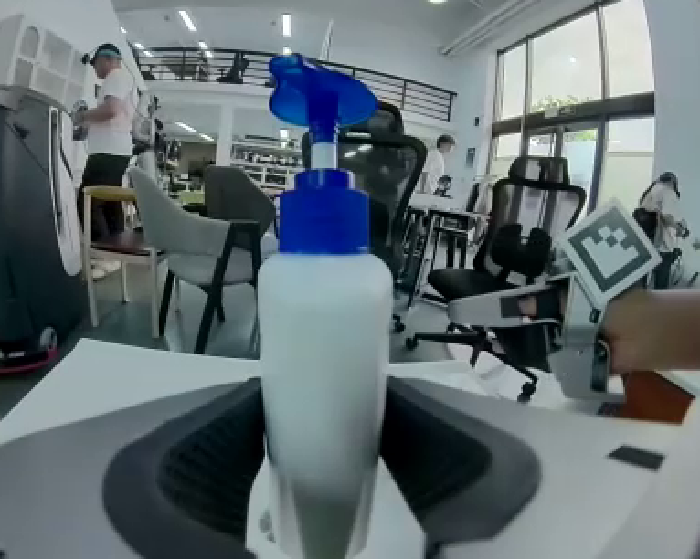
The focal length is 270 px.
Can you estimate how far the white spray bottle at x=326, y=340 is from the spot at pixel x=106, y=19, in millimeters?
approximately 3980 millimeters
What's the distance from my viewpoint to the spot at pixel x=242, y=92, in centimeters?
approximately 448.7 centimeters
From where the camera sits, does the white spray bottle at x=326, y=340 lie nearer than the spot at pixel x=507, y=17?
yes
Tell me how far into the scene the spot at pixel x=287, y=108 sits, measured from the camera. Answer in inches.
approximately 3.4 inches
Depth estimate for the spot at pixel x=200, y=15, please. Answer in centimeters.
approximately 369.2 centimeters
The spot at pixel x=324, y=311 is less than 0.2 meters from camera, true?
yes
